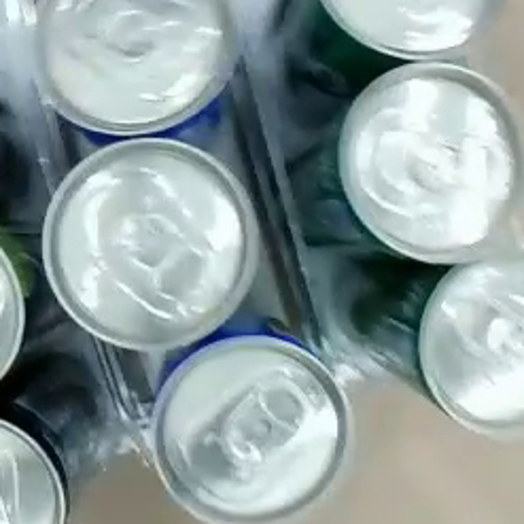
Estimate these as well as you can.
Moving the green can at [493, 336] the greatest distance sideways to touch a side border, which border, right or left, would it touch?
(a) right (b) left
b
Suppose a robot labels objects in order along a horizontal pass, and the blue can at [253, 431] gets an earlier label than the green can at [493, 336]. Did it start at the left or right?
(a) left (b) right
a
